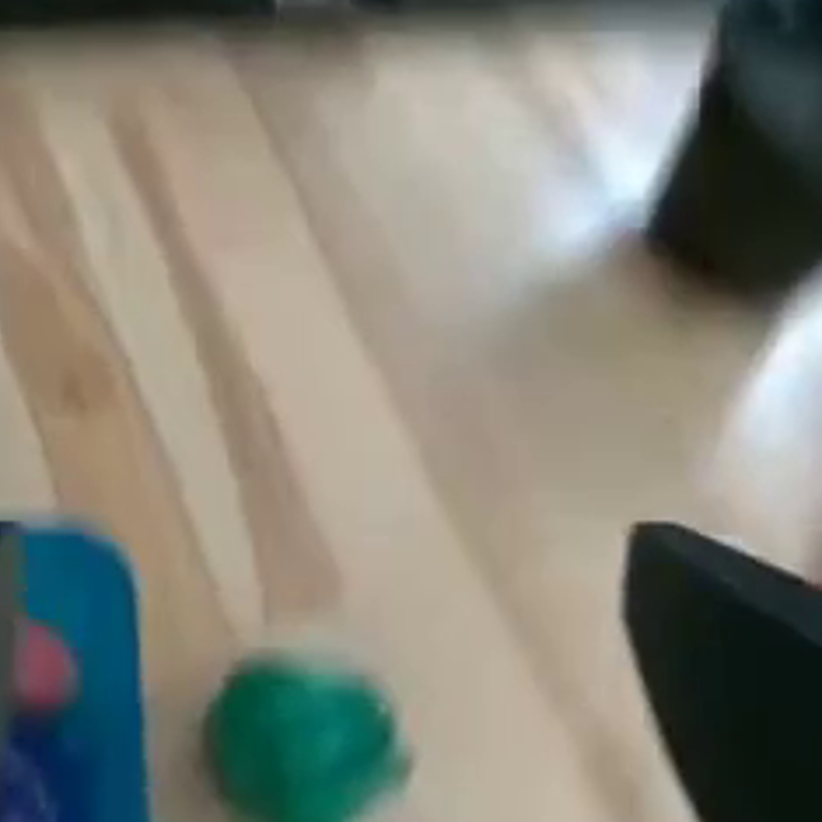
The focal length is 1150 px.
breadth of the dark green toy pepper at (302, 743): 5.0 centimetres
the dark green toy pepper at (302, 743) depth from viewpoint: 30.2 centimetres
